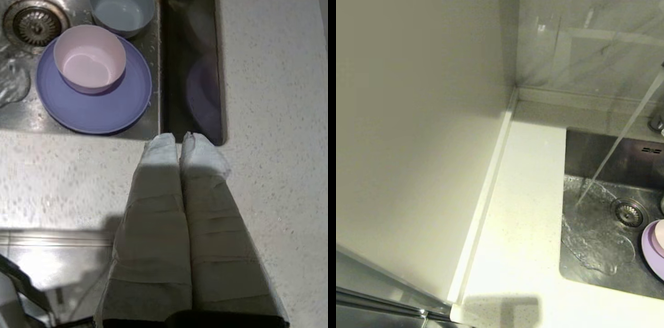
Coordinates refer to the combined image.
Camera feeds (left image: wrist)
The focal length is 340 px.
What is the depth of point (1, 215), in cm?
31.4
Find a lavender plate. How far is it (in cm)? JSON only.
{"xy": [100, 107], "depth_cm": 58.4}
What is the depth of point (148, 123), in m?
0.61
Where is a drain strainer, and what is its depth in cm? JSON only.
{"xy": [35, 22], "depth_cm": 62.0}
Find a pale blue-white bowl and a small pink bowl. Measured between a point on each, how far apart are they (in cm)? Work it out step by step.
Pale blue-white bowl: pixel (121, 4), depth ≈ 65.4 cm
Small pink bowl: pixel (90, 65), depth ≈ 59.9 cm
Difference across the image ≈ 14.5 cm
Depth difference = 65.4 - 59.9 = 5.5 cm
Distance = sqrt(difference across the image^2 + depth difference^2) = sqrt(14.5^2 + 5.5^2) = 15.5 cm
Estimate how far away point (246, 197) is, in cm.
37.3
